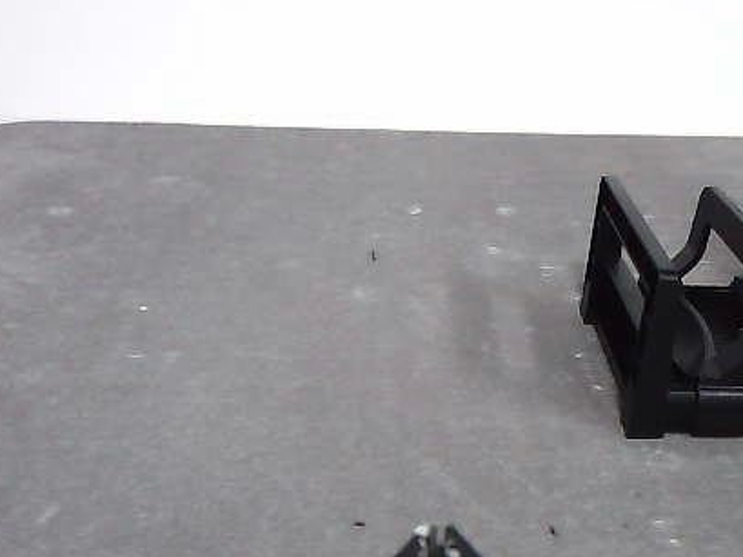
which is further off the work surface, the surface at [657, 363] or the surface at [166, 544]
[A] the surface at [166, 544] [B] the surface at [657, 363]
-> B
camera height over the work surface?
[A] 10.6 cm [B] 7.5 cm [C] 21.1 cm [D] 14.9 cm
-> C
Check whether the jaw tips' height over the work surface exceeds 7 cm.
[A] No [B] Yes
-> B
